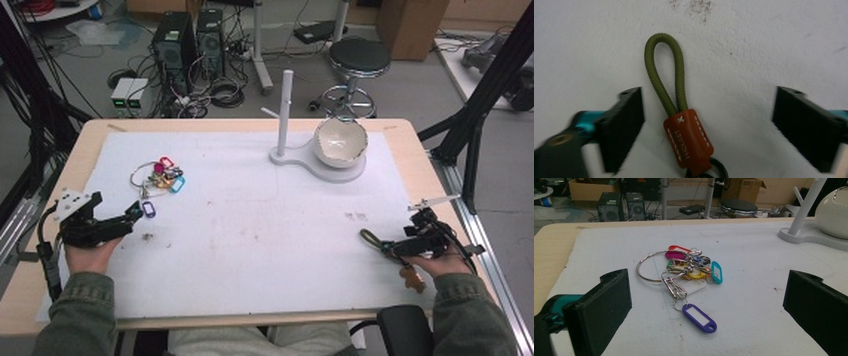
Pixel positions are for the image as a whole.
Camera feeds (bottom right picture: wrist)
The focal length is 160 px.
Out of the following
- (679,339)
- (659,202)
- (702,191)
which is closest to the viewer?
(679,339)

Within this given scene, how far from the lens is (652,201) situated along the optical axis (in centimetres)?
256.6

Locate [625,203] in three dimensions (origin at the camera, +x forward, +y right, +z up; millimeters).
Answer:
(1668, -684, 661)

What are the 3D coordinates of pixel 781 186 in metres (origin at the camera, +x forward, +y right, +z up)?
(2.659, 1.512, 1.342)

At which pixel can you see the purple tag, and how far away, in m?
(699, 318), 0.192 m

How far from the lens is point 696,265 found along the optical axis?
0.266 m

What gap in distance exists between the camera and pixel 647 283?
232mm

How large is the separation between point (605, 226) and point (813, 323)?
43.1cm

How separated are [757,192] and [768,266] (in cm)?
242.1

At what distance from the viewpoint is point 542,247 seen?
1.006ft

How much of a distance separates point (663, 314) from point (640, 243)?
0.176 metres

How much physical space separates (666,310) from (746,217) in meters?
1.230

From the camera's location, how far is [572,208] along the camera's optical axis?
206.0 cm

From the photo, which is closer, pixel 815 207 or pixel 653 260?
pixel 653 260

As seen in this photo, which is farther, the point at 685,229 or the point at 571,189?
the point at 571,189

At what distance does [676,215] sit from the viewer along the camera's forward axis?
7.127 feet

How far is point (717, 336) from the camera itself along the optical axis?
17.8cm

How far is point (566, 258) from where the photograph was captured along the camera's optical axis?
0.935 ft
